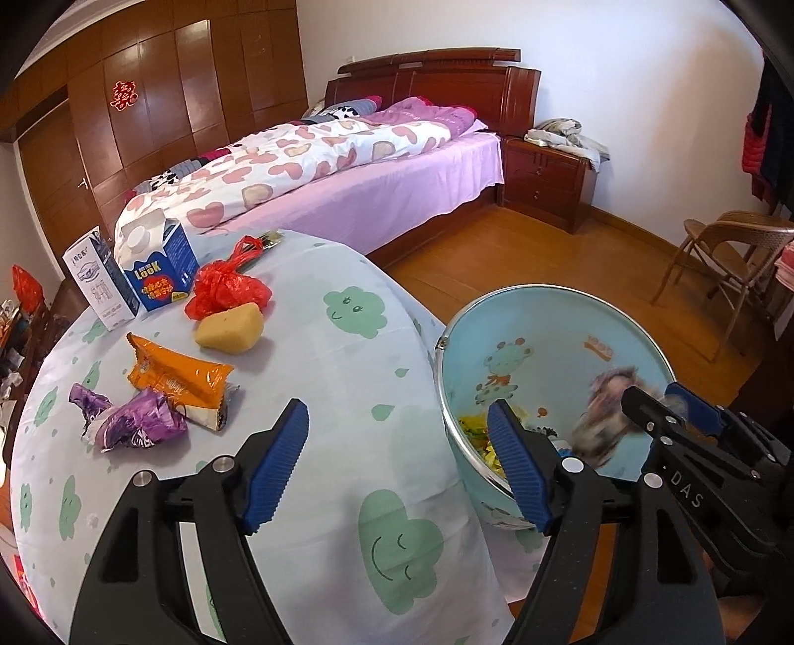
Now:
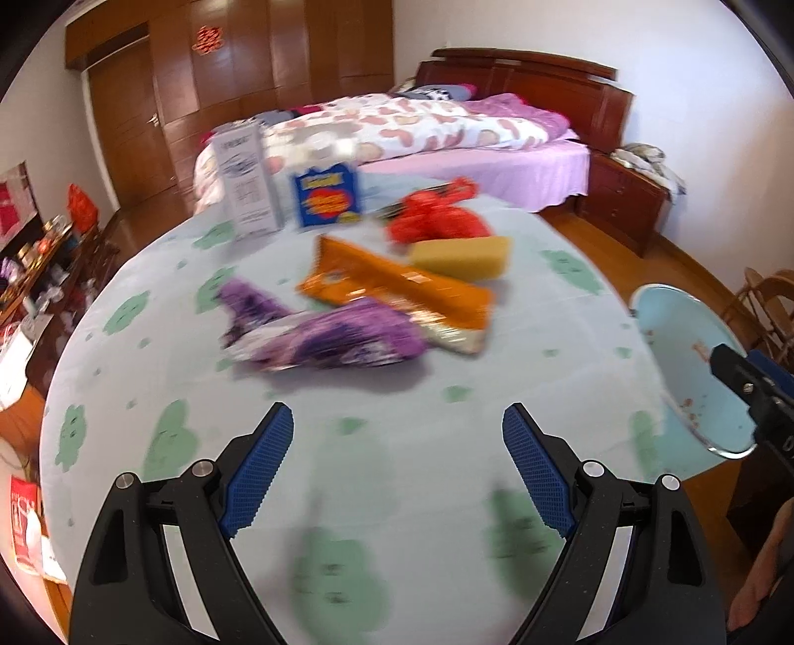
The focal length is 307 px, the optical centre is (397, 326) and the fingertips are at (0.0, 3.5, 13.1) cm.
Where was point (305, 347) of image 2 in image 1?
[110, 436]
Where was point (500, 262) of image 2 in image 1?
[240, 333]
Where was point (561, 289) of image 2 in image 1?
[326, 340]
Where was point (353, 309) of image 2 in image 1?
[131, 403]
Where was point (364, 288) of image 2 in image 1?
[158, 375]
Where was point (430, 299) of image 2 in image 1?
[188, 382]
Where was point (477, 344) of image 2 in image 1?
[218, 421]
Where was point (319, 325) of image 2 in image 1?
[115, 418]
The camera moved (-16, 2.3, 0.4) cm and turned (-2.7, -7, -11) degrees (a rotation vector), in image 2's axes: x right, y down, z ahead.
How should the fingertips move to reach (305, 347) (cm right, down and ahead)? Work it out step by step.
Same point in image 1: (110, 436)
Lens distortion: too large to triangulate
Estimated depth ~ 17.1 cm
Right of the camera ~ -5.3 cm
Down from the camera ~ 1.2 cm
From the fingertips = (right, down, depth) - fingertips = (-5.3, 1.2, 17.1) - (0.0, 3.5, 13.1) = (-5.3, -2.3, 4.0) cm
Between the fingers? no
